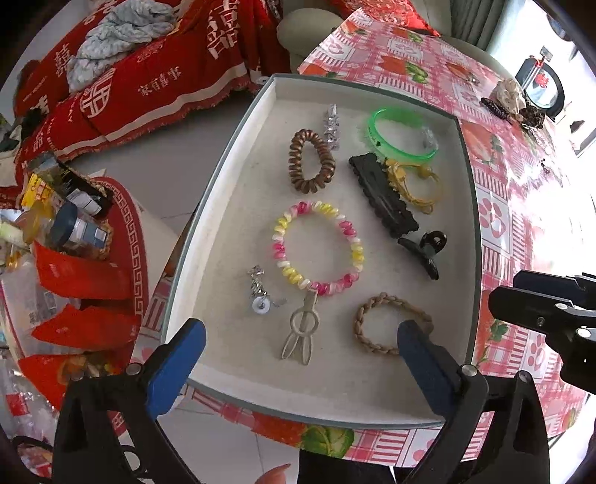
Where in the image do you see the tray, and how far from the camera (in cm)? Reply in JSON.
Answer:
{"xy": [238, 156], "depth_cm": 18.3}

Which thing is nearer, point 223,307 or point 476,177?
point 223,307

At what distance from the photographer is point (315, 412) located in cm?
12.2

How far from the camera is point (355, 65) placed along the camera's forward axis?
25.2 cm

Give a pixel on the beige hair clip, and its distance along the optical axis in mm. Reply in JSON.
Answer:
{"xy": [304, 330], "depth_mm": 151}

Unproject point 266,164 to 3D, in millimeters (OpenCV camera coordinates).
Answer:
(-30, -80, 193)

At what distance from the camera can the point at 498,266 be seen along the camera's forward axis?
0.543 ft

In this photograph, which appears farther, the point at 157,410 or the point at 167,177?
the point at 167,177

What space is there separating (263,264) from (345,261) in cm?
5.9

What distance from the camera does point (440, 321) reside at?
0.150 meters

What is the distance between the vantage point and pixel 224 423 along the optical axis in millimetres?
603

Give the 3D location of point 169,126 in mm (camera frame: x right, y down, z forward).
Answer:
(-675, -660, 907)

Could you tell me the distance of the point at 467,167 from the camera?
0.520ft

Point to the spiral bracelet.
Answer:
(319, 248)

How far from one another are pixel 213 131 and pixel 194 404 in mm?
1111

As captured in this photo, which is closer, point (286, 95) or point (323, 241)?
point (323, 241)

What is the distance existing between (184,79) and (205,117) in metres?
0.262

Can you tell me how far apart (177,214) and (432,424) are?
0.934 meters

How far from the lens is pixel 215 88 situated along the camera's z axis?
0.718 meters

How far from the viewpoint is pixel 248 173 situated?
191 mm
